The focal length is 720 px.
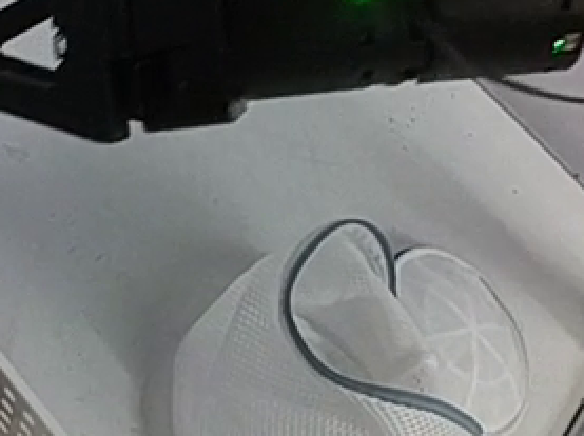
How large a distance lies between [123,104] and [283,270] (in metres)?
0.199

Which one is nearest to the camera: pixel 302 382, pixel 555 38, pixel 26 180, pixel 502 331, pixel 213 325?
pixel 555 38

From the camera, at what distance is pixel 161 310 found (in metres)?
0.463

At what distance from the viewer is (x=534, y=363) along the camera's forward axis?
569mm

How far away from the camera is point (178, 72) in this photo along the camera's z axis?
171 millimetres

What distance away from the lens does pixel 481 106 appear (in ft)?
2.463

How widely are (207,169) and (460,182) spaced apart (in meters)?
0.249

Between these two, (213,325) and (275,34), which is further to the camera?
(213,325)

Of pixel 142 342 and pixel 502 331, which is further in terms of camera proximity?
pixel 502 331

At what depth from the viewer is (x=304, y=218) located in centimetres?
55.9

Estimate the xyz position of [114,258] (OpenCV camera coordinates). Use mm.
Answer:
(-117, 27, 470)

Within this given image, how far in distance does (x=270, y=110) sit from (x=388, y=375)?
10.49 inches

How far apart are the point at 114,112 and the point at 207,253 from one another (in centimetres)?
33.4

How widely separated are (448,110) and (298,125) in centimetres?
18.6

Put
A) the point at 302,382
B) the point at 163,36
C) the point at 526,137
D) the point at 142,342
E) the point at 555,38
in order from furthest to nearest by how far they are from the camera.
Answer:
the point at 526,137 > the point at 142,342 > the point at 302,382 > the point at 555,38 > the point at 163,36

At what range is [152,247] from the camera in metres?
0.487

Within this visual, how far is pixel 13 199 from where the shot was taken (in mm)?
463

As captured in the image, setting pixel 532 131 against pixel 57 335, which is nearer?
pixel 57 335

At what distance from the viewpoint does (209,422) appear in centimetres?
37.1

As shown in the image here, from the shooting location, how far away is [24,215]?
0.459m

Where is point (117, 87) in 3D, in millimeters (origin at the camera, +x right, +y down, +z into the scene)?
(-43, -32, 173)

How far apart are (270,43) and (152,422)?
29.7 centimetres

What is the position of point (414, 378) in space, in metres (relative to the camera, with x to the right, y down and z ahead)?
(0.074, 0.097, 0.427)
